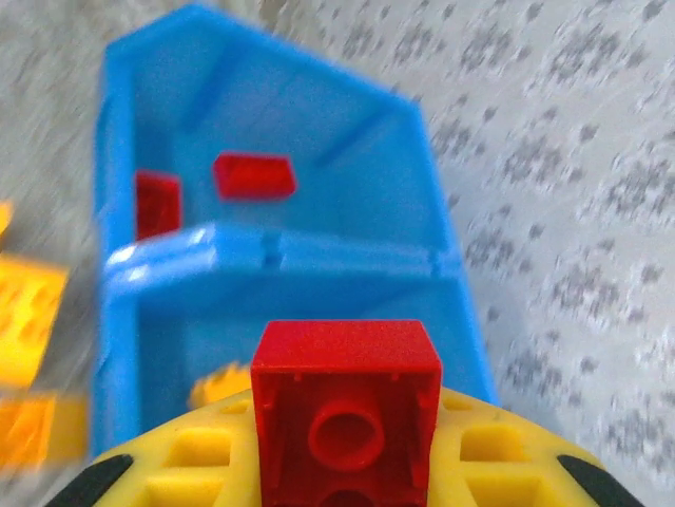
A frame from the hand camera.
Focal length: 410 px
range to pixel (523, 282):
14.3 inches.
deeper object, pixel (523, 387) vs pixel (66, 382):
Pixel (523, 387).
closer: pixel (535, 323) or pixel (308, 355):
Pixel (308, 355).
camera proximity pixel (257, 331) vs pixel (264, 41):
Pixel (264, 41).
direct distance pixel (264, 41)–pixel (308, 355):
10.0 inches.
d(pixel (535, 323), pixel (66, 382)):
13.8 inches.
